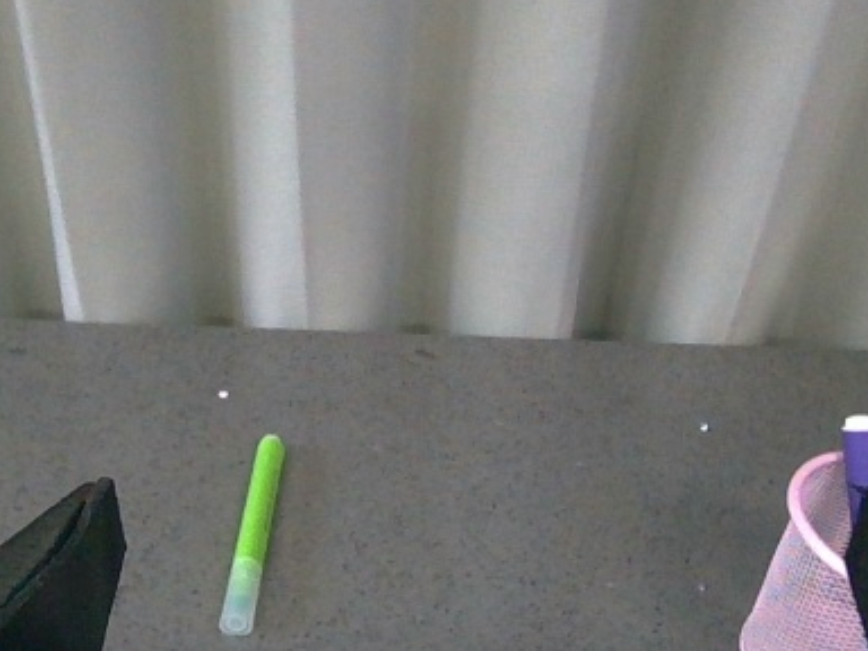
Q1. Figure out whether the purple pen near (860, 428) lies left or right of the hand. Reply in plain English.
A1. My answer: right.

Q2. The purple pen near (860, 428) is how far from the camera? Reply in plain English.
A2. 0.392 m.

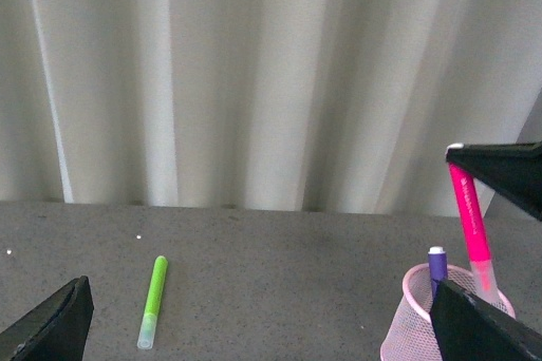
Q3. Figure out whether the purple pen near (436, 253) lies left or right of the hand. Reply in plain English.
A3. My answer: right.

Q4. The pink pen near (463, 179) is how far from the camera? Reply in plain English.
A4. 0.287 m.

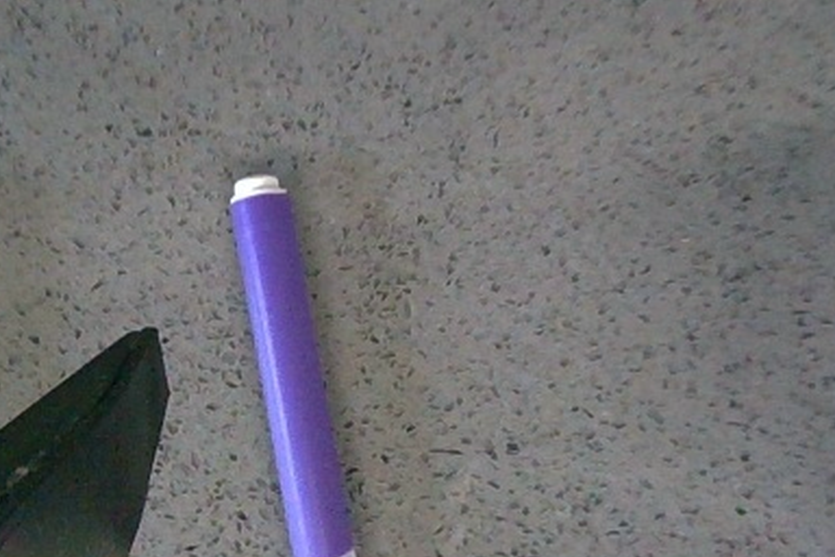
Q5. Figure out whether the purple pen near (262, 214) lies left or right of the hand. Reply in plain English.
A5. My answer: left.

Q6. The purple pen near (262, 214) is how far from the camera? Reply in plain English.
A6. 0.223 m.

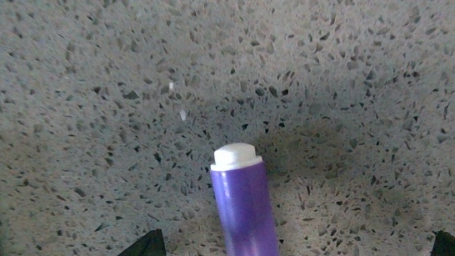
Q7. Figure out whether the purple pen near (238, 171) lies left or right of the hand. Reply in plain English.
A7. My answer: left.

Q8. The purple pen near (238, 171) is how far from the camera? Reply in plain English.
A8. 0.090 m.

